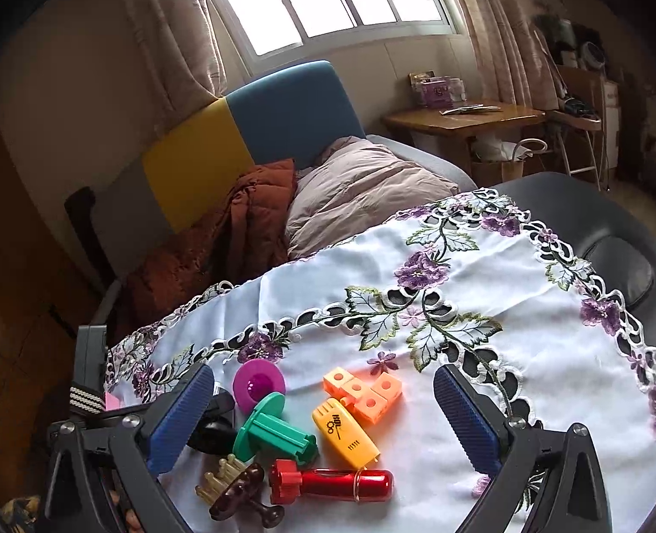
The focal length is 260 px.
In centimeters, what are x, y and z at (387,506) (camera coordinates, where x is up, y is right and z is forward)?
(-17.2, 4.5, 12.8)

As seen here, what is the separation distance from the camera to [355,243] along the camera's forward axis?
0.381 metres

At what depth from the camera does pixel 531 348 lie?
0.580 feet

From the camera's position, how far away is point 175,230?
2.686 ft

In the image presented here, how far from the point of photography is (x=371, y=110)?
102.2 cm

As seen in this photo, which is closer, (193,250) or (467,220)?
(467,220)

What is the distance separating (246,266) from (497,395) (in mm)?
533

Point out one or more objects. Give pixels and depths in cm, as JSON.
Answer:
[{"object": "green flanged spool", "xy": [274, 436], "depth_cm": 17.4}, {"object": "red cylinder", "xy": [330, 485], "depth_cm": 13.9}, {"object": "orange blocks", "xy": [364, 393], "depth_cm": 19.4}, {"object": "massager", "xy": [240, 492], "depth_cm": 12.4}]

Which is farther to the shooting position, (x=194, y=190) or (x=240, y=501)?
(x=194, y=190)

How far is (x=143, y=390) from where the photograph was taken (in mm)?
298

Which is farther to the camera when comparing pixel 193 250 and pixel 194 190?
pixel 194 190

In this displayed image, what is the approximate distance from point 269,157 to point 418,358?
30.11 inches

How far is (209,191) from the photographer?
791 millimetres

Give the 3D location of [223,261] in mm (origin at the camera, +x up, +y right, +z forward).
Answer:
(14, -248, 593)

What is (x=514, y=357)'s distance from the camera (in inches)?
7.06

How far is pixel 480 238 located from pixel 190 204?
33.37 inches

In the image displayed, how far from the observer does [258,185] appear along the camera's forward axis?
60.4cm

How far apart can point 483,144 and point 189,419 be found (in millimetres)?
1015
